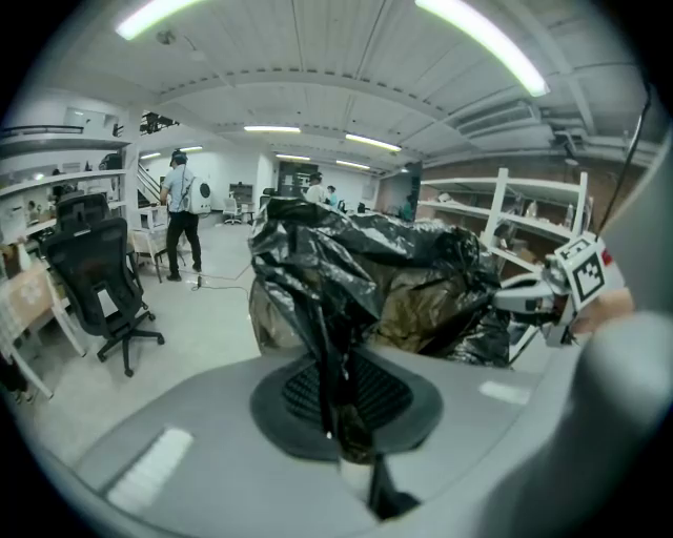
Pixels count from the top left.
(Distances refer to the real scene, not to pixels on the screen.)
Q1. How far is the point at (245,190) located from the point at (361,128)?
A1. 4.14 m.

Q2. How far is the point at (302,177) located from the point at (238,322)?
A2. 5.21 m.

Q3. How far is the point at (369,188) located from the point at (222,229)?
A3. 4.93 m.

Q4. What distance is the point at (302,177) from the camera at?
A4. 5.05 m.

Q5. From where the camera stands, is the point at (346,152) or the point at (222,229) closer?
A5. The point at (222,229).

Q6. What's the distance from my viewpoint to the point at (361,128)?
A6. 3.15 m.

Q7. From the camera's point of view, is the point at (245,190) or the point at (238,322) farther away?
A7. The point at (245,190).

